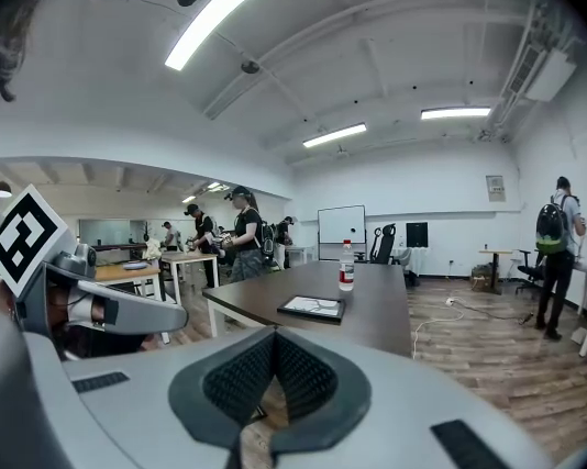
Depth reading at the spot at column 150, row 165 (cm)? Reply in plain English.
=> Measured from the camera, the spot at column 150, row 165 is 189 cm away.
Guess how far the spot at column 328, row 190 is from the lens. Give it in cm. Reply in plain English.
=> The spot at column 328, row 190 appears at a camera distance of 439 cm.
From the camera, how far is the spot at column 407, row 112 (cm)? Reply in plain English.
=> In this image, the depth of the spot at column 407, row 112 is roughly 252 cm.
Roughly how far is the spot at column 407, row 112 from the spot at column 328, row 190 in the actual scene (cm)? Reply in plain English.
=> The distance separating the spot at column 407, row 112 and the spot at column 328, row 190 is roughly 257 cm.
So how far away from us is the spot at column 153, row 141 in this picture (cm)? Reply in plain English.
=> The image puts the spot at column 153, row 141 at a depth of 189 cm.
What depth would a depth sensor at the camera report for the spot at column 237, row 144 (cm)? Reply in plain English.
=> The z-distance from the camera to the spot at column 237, row 144 is 328 cm.
